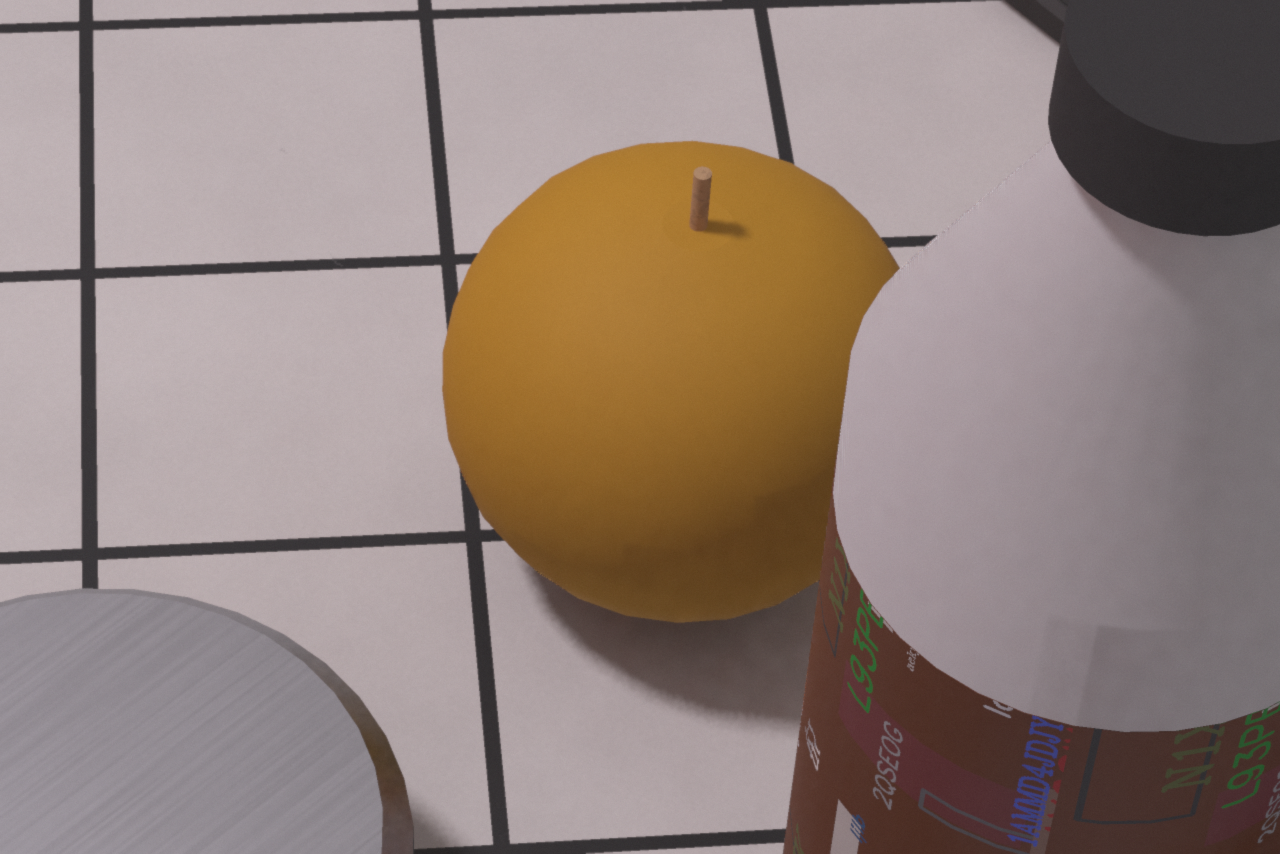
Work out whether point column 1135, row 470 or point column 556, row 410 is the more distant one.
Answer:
Looks like point column 556, row 410.
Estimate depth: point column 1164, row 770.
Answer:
Somewhere near 0.42 m.
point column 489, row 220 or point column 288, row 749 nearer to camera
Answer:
That would be point column 288, row 749.
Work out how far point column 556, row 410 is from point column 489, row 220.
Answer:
About 0.10 m.
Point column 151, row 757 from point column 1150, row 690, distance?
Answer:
About 0.15 m apart.
